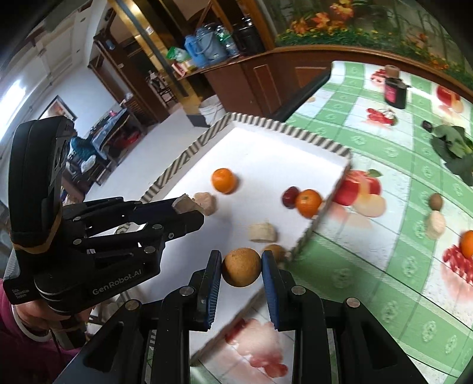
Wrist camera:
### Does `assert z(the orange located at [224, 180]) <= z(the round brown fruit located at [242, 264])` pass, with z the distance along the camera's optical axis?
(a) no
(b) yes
(a)

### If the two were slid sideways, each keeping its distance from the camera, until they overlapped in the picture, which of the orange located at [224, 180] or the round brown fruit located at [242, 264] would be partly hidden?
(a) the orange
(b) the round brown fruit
(a)

